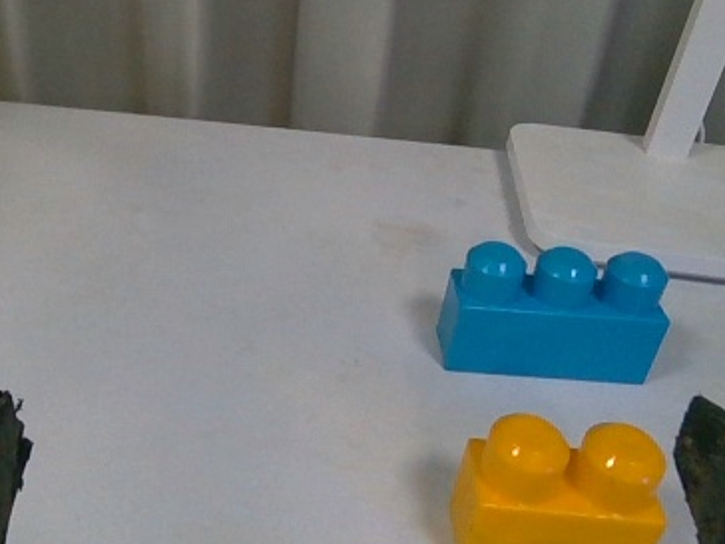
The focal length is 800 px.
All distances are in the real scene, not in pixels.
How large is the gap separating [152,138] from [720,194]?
1.270 ft

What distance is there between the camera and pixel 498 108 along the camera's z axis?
2.202 feet

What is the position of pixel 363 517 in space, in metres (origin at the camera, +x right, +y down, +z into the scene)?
(0.000, 0.095, 0.310)

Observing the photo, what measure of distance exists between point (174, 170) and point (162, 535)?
0.973 feet

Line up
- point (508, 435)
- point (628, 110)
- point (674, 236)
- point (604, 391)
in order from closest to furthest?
point (508, 435), point (604, 391), point (674, 236), point (628, 110)

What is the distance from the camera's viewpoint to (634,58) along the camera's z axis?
25.52 inches

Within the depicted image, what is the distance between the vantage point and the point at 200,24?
604 mm

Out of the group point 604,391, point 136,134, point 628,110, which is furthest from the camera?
point 628,110

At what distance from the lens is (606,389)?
0.392m

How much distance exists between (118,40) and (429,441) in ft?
1.540

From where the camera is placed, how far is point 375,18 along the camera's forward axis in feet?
1.981

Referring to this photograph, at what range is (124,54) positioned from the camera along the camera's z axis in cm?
66.1

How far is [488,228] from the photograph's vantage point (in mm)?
510

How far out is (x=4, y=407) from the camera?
0.294 feet

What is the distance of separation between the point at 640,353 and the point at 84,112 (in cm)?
42.9

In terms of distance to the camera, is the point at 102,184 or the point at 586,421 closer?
the point at 586,421

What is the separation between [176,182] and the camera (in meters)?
0.516

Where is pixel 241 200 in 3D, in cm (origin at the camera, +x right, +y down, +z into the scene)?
(-7.8, -4.6, 50.5)

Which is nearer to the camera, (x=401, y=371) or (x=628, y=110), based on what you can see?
(x=401, y=371)

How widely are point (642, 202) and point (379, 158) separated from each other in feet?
0.576

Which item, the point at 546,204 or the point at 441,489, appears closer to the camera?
the point at 441,489

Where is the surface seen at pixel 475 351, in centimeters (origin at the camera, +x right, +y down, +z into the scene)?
(5.2, 3.7, 38.3)

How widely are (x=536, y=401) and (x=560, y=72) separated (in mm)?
338
